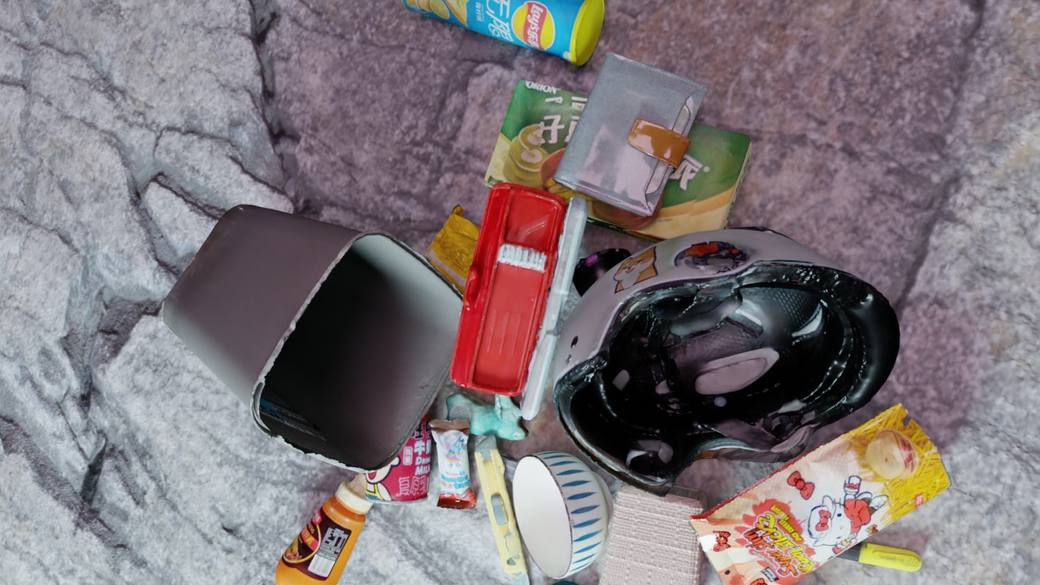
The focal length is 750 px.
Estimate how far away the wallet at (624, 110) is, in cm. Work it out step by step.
Edges: (660, 69), (604, 203)
True span ≈ 13.3 cm
Apparent span = sqrt((660 - 604)^2 + (203 - 69)^2) = 145 px
Depth = focal length * true span / apparent span = 750 * 13.3 / 145 = 68.8 cm
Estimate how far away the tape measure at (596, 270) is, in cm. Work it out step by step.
Edges: (578, 293), (628, 250)
True span ≈ 6.5 cm
Apparent span = sqrt((628 - 578)^2 + (293 - 250)^2) = 66 px
Depth = focal length * true span / apparent span = 750 * 6.5 / 66 = 73.9 cm
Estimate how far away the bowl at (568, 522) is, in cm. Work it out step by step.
Edges: (560, 451), (560, 578)
True span ≈ 12.1 cm
Apparent span = 578 - 451 = 127 px
Depth = focal length * true span / apparent span = 750 * 12.1 / 127 = 71.5 cm
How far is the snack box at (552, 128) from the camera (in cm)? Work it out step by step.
Edges: (498, 136), (736, 195)
True span ≈ 24.2 cm
Apparent span = sqrt((736 - 498)^2 + (195 - 136)^2) = 245 px
Depth = focal length * true span / apparent span = 750 * 24.2 / 245 = 74.1 cm
